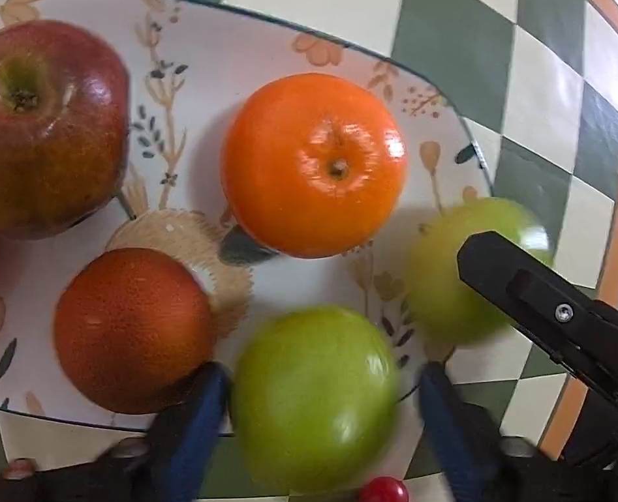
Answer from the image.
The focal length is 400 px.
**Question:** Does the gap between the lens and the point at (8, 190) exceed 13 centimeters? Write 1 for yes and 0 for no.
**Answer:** 0

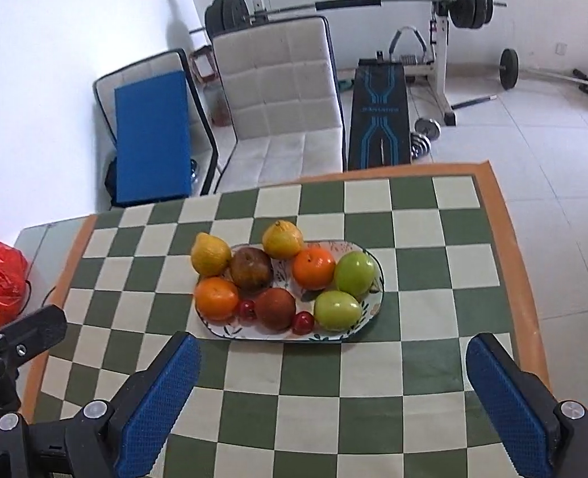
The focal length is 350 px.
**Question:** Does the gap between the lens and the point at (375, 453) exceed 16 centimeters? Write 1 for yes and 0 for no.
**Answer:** 1

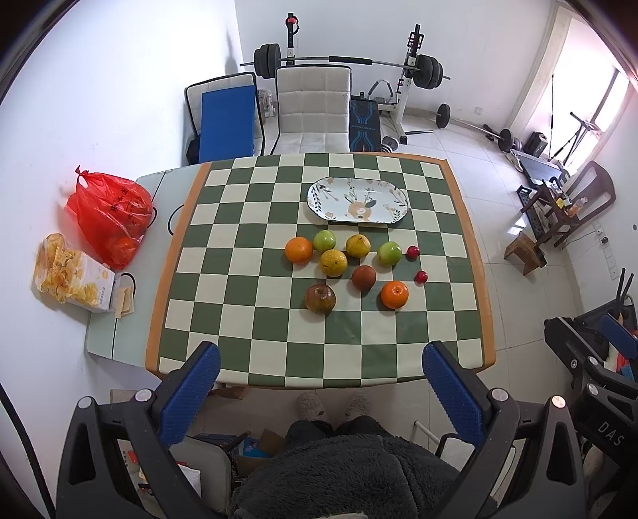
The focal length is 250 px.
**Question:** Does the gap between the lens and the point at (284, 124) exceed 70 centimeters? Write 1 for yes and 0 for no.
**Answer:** 1

